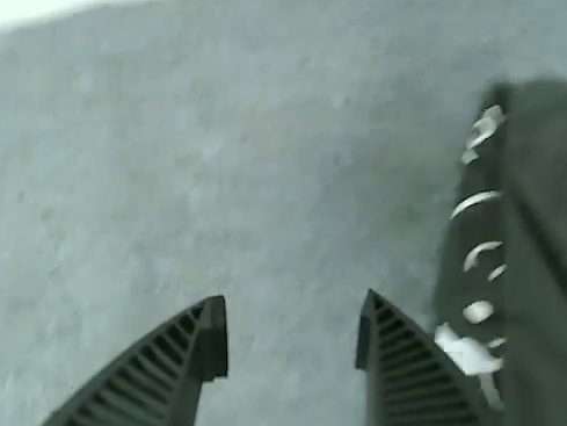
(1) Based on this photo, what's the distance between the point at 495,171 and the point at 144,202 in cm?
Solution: roughly 19.2 centimeters
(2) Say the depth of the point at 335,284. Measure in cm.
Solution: roughly 27.6 centimeters
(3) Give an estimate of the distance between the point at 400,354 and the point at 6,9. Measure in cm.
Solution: roughly 35.6 centimeters
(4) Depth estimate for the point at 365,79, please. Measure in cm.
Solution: roughly 30.8 centimeters
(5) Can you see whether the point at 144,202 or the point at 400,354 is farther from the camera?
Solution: the point at 144,202
